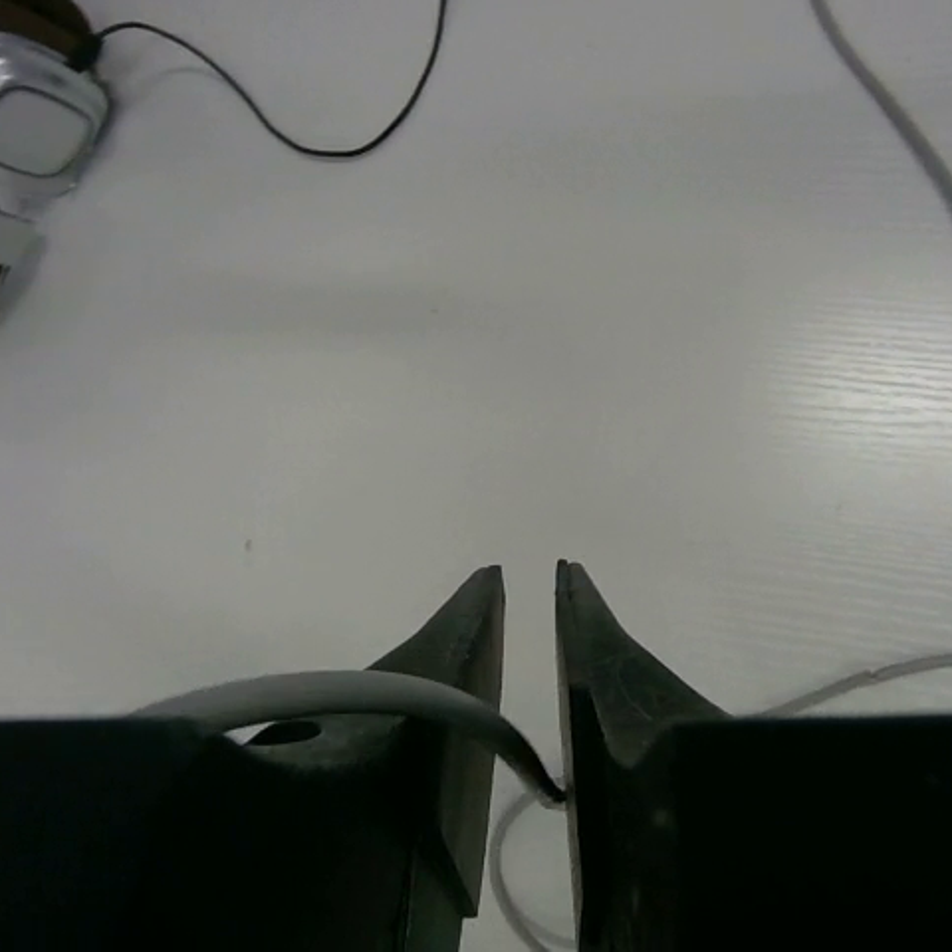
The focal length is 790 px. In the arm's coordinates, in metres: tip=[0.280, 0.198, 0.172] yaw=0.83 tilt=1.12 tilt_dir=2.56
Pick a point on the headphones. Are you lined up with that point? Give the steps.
Headphones: at (8, 94)
Going straight down, the gripper lands at: (675, 616)
Offset right in the image ~ -0.286 m
Offset up in the image ~ 0.244 m
Image right, in the arm's axes = (cos(yaw), sin(yaw)) = (cos(0.83), sin(0.83)) = (0.675, 0.738)
Image up, in the arm's axes = (-sin(yaw), cos(yaw)) = (-0.738, 0.675)
Move = offset right * image right + offset up * image up = -0.286 * (0.675, 0.738) + 0.244 * (-0.738, 0.675) = (-0.373, -0.046) m
Target = tip + move = (0.280, 0.198) + (-0.373, -0.046) = (-0.093, 0.152) m
Distance to move = sqrt((-0.373)**2 + (-0.046)**2) = 0.376 m
Lined up (within 0.02 m)? 0.376 >= 0.02, so no
